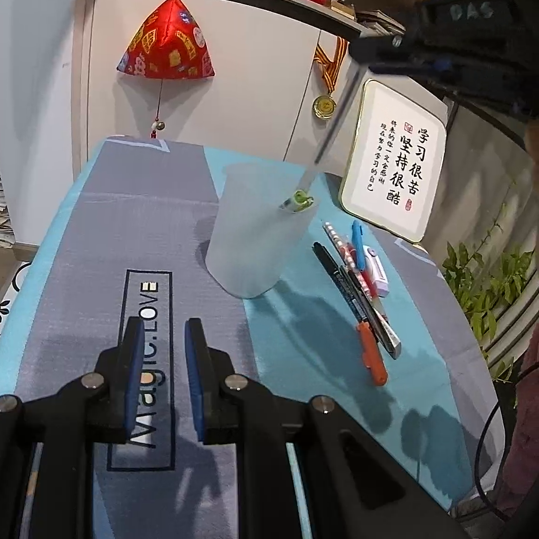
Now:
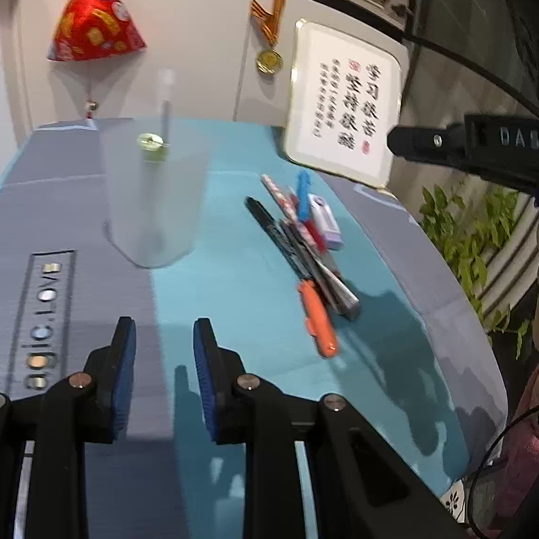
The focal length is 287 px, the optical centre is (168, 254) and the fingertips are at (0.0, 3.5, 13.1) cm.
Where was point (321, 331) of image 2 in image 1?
[374, 364]
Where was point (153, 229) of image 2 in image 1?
[248, 263]
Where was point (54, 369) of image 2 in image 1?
[162, 386]
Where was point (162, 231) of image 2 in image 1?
[256, 265]
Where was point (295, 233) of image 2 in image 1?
[354, 280]
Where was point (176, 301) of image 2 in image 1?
[265, 331]
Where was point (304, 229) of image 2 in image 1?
[360, 276]
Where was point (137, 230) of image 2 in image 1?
[233, 261]
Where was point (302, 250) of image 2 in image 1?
[360, 296]
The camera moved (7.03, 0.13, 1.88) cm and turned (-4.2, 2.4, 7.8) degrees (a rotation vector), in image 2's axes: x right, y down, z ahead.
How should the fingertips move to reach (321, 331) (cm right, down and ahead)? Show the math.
In image 1: (374, 364)
Lens distortion: too large to triangulate
Depth ≈ 18.0 cm
Right of the camera ≈ 11.0 cm
Down from the camera ≈ 5.5 cm
Offset = (right, down, depth) - fingertips = (11.0, 5.5, 18.0) - (0.0, 3.5, 13.1) = (11.0, 2.0, 4.9) cm
Between the fingers? no
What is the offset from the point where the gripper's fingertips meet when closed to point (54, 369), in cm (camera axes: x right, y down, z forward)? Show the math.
In image 1: (162, 386)
Lens distortion: too large to triangulate
Depth ≈ 15.9 cm
Right of the camera ≈ -7.1 cm
Down from the camera ≈ 7.2 cm
Offset = (right, down, depth) - fingertips = (-7.1, 7.2, 15.9) - (0.0, 3.5, 13.1) = (-7.1, 3.7, 2.8) cm
Between the fingers? no
